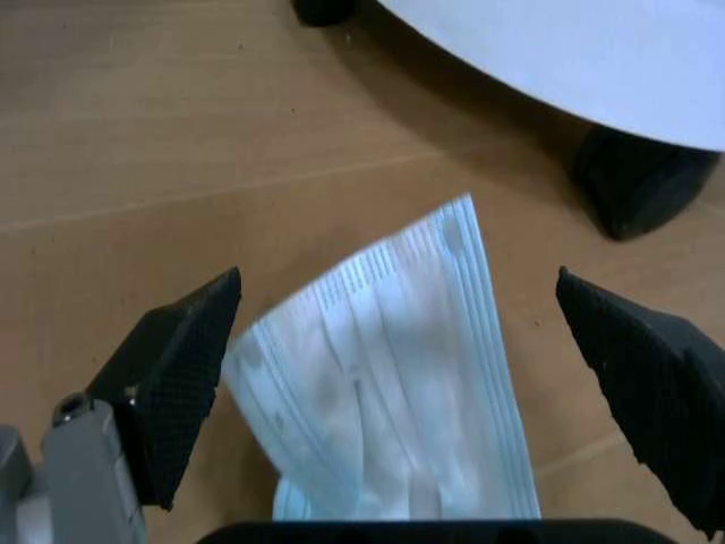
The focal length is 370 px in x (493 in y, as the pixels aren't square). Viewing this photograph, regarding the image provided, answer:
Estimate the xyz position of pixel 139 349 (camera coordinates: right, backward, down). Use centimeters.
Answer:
(-4.9, -8.0, 1.2)

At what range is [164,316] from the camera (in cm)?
9.0

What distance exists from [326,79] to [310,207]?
0.273 ft

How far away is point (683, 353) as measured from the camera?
3.00 inches

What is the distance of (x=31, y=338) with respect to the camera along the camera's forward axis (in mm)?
151

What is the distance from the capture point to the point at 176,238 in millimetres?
178

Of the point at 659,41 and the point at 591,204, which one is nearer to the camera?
the point at 659,41

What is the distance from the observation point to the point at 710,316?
0.626 feet

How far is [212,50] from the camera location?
0.241 metres

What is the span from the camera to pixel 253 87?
0.230 metres

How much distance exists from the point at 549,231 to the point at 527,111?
0.077 m

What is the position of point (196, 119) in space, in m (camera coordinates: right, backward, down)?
(-0.096, -0.213, -0.068)

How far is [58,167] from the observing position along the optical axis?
18.9cm

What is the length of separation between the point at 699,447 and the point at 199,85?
0.255 meters

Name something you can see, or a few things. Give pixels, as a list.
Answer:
- mask (386, 384)

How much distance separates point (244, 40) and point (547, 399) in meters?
0.247

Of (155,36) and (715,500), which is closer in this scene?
(715,500)

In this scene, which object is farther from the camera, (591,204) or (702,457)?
(591,204)
